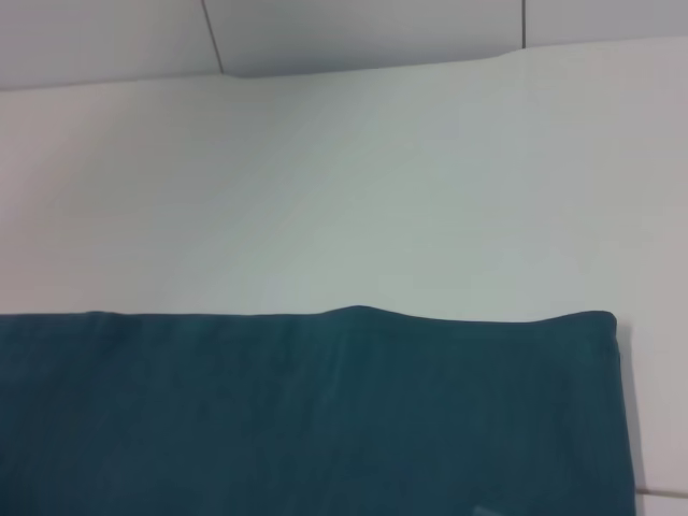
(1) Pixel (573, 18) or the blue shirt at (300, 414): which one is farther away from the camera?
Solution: Pixel (573, 18)
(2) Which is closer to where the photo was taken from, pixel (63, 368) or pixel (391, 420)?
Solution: Pixel (391, 420)
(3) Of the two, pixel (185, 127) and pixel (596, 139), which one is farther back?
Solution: Pixel (185, 127)
